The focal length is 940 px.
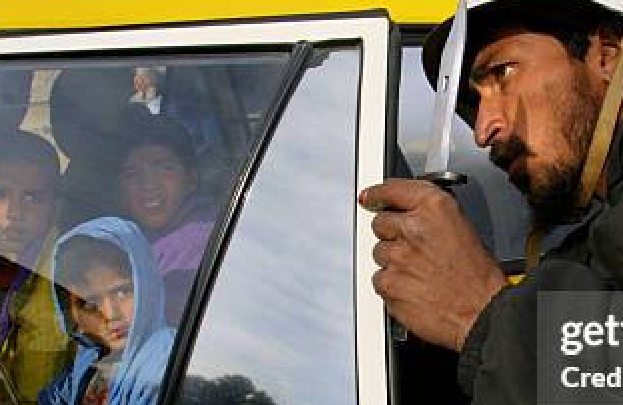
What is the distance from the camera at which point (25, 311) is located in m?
1.90

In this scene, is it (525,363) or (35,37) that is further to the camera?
(35,37)

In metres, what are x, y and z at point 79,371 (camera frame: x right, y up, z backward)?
(-0.42, -0.31, -1.78)

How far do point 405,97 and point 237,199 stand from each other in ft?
4.00

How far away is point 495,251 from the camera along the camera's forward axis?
2639 millimetres

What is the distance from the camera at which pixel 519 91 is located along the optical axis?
1.66 meters

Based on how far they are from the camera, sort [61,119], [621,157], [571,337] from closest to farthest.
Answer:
[571,337] → [621,157] → [61,119]

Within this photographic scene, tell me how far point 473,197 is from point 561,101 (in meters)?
1.06

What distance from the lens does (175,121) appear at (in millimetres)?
1763

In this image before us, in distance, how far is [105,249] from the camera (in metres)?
1.80

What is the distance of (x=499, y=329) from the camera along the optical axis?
1191 millimetres

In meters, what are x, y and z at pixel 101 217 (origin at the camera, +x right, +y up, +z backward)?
(-0.39, -0.03, -1.83)

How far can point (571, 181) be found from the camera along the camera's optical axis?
62.6 inches

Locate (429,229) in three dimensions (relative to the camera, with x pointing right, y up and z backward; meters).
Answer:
(0.17, -0.04, -1.32)

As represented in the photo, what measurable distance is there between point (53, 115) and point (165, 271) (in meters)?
0.48

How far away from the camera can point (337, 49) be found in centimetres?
151

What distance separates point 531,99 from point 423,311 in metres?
0.53

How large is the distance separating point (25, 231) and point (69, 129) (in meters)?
0.22

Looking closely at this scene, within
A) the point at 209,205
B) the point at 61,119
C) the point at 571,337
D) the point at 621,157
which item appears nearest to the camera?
the point at 571,337

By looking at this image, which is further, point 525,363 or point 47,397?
point 47,397

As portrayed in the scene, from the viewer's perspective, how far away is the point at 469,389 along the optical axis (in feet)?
4.01

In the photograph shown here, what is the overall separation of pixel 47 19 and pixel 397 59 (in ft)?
4.21

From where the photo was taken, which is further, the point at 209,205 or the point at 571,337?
the point at 209,205
